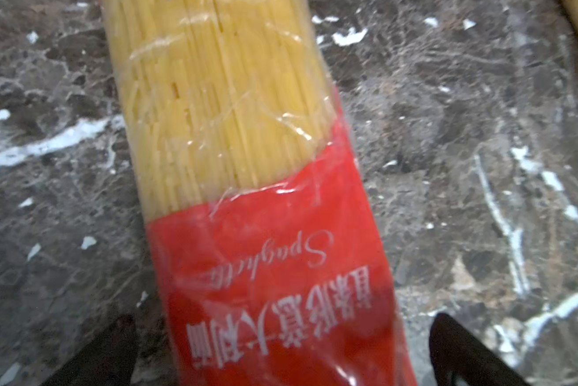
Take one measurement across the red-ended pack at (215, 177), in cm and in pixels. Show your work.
True size ≈ 7.6 cm
Edge pixels: (140, 193), (352, 149)
Apparent size = √((352 − 140)² + (193 − 149)²) = 217 px
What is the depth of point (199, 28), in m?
0.101
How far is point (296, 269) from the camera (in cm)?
8.6
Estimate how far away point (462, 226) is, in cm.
15.1
